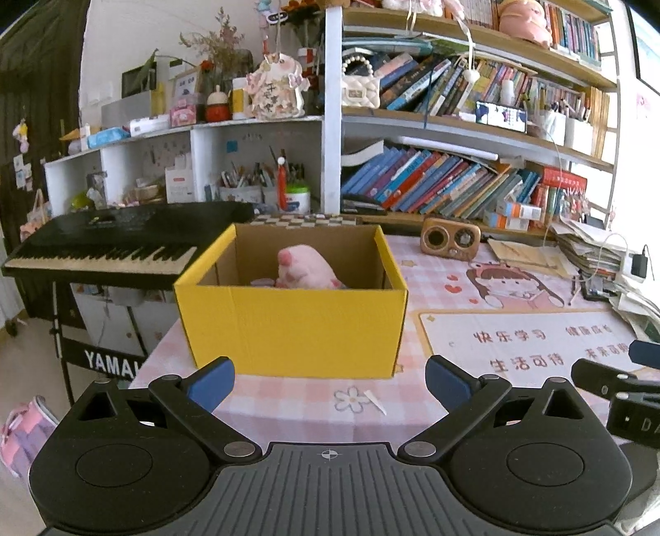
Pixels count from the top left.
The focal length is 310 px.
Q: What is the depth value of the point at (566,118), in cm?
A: ~60.4 centimeters
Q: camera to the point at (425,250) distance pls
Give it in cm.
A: ~69.0 centimeters
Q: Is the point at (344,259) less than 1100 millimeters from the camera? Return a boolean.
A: True
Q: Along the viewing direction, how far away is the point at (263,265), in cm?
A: ~51.0 centimeters
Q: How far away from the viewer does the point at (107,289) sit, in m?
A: ~1.031 meters
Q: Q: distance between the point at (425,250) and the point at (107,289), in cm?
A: ~120.0 centimeters
